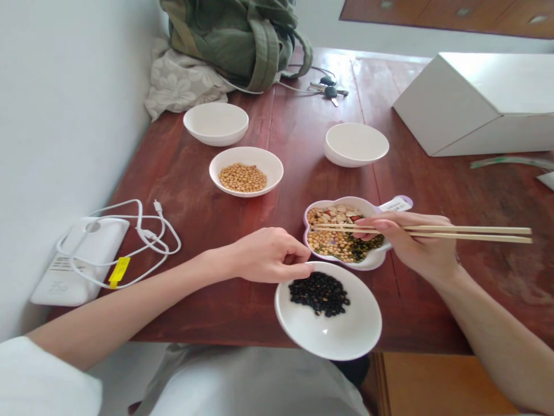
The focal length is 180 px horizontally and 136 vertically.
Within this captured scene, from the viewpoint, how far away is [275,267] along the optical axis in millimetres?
216

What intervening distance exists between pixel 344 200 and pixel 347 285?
172mm

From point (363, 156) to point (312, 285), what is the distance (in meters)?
0.29

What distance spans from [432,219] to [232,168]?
300 mm

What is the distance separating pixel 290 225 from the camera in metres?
0.32

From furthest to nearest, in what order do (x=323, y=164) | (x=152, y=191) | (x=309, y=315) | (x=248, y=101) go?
(x=248, y=101) → (x=323, y=164) → (x=152, y=191) → (x=309, y=315)

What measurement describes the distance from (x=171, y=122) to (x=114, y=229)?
318 mm

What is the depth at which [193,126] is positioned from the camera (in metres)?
0.32

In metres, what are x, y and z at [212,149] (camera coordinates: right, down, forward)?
(-0.134, -0.160, 0.366)

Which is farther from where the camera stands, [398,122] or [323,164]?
[398,122]

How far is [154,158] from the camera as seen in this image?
1.128 feet

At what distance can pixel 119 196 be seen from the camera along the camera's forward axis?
1.019 feet

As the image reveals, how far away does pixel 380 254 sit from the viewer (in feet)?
0.92

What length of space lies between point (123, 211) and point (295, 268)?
0.996 ft

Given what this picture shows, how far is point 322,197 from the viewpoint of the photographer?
34.8 centimetres

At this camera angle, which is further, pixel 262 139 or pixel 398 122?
pixel 398 122

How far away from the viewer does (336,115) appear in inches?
17.66

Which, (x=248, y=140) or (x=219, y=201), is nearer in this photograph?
(x=219, y=201)

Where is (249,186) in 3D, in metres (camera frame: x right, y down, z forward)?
(-0.049, -0.050, 0.322)

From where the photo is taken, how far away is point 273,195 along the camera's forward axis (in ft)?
1.10

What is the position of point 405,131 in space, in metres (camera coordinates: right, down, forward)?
(0.303, -0.238, 0.444)

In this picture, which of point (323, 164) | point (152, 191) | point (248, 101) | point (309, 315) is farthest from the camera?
point (248, 101)

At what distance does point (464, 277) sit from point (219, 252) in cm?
30.5
